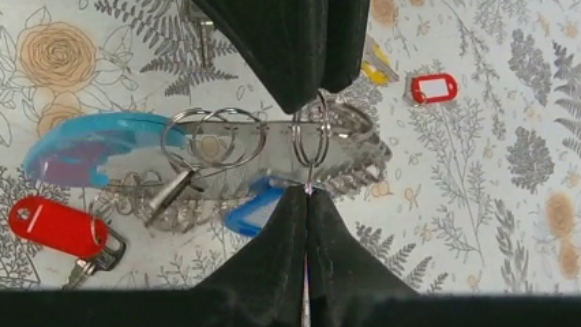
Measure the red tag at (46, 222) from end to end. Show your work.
Actual span ≈ 4.9 cm
Endpoints: (12, 210), (106, 243)
Span in the image = √((106 − 12)² + (243 − 210)²) = 100 px
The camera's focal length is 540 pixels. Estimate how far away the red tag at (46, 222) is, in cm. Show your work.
Distance = focal length × actual span / span in the image = 540 × 4.9 / 100 = 26.5 cm
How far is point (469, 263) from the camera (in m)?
0.42
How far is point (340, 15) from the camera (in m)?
0.15
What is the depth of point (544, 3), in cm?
52.7
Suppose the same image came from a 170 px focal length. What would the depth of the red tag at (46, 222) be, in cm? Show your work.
Distance = focal length × actual span / span in the image = 170 × 4.9 / 100 = 8.3 cm
